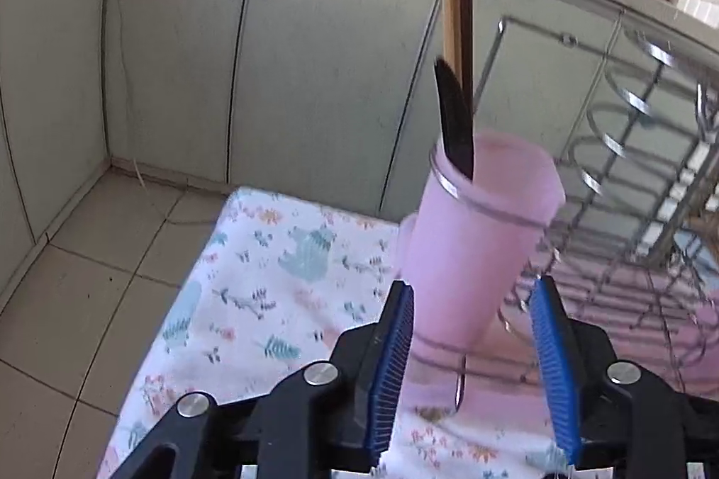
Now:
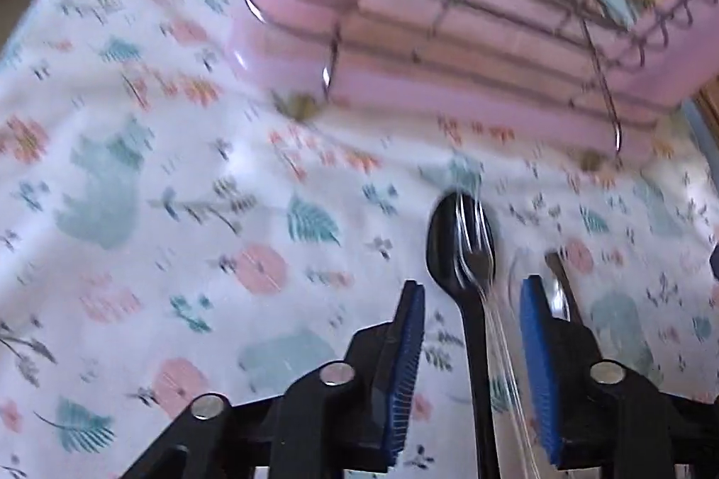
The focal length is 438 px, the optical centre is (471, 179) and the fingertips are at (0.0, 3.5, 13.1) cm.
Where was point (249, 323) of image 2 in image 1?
out of view
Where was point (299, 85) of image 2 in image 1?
[437, 403]
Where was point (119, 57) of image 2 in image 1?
[281, 355]
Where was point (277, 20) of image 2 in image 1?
[419, 357]
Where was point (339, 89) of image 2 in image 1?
[466, 404]
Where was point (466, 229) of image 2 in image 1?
out of view
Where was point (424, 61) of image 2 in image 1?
[530, 381]
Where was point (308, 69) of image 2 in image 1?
[444, 392]
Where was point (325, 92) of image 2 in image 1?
[457, 407]
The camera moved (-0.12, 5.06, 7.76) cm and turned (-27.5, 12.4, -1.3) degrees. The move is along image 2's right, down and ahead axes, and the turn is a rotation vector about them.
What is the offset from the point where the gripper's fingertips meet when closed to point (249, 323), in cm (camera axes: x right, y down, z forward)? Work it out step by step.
Same point in image 1: out of view, so can't triangulate
Depth by eye ≈ 13.9 cm
Right of the camera ≈ -8.1 cm
Down from the camera ≈ 5.2 cm
Offset = (right, down, depth) - fingertips = (-8.1, 5.2, 13.9) - (0.0, 3.5, 13.1) = (-8.1, 1.7, 0.8) cm
Is that point where the fingertips would close? no
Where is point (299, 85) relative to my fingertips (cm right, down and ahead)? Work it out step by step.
Same point in image 1: (437, 403)
Lens distortion: too large to triangulate
Depth by eye ≈ 17.4 cm
Right of the camera ≈ -7.3 cm
Down from the camera ≈ -4.0 cm
Offset = (right, down, depth) - fingertips = (-7.3, -4.0, 17.4) - (0.0, 3.5, 13.1) = (-7.3, -7.5, 4.3) cm
Is that point where the fingertips would close? no
